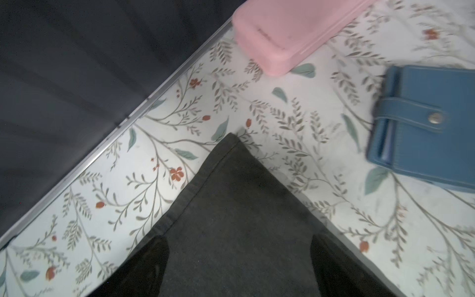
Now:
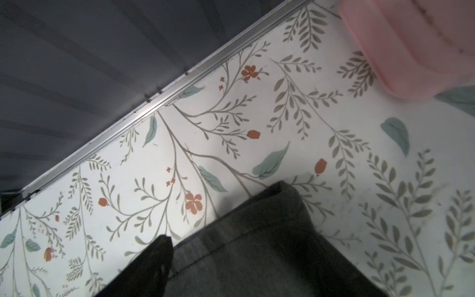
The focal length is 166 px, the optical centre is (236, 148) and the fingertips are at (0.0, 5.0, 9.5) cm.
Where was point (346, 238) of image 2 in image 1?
[271, 155]
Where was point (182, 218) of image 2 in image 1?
[171, 187]
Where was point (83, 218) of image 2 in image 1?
[83, 225]
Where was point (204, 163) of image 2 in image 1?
[178, 146]
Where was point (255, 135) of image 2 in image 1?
[207, 118]
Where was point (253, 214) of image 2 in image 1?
[215, 155]
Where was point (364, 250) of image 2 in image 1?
[281, 157]
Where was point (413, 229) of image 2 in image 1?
[299, 137]
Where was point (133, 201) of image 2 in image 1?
[128, 193]
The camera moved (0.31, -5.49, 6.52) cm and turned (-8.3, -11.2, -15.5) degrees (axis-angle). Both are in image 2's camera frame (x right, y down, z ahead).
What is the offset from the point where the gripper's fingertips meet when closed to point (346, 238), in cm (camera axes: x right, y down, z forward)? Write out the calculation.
In image 1: (271, 155)
Lens distortion: small
With the camera's turn undone = (271, 155) rotated by (8.3, 11.2, 15.5) degrees = (306, 145)
Parallax in y = 145 - 238 = -93 px
Pixels from centre = 145 - 148 = -3 px
Depth = (focal length * move down - pixels from centre * move ahead) / parallax = (166 * (-5.49) - (-3) * 6.52) / (-93) = (-911.34 - (-19.56)) / (-93) = -891.78 / (-93) = 9.6 cm
Right of the camera: about 6.3 cm
Down from the camera: about 4.9 cm
Offset = (right, down, depth) - fingertips = (6.3, 4.9, 9.6) - (0.0, 5.0, 9.5) = (6.3, -0.1, 0.1) cm
If I closed now, would that point be between the fingertips? no
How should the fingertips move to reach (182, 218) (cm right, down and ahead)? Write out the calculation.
In image 1: (171, 187)
Lens distortion: small
With the camera's turn undone = (171, 187) rotated by (8.3, 11.2, 15.5) degrees = (202, 148)
Parallax in y = 148 - 218 = -70 px
Pixels from centre = 148 - 148 = 0 px
Depth = (focal length * move down - pixels from centre * move ahead) / parallax = (166 * (-5.49) - 0 * 6.52) / (-70) = (-911.34 - 0) / (-70) = -911.34 / (-70) = 13.0 cm
Right of the camera: about -4.3 cm
Down from the camera: about 5.2 cm
Offset = (right, down, depth) - fingertips = (-4.3, 5.2, 13.0) - (0.0, 5.0, 9.5) = (-4.3, 0.2, 3.5) cm
If I closed now, would that point be between the fingertips? no
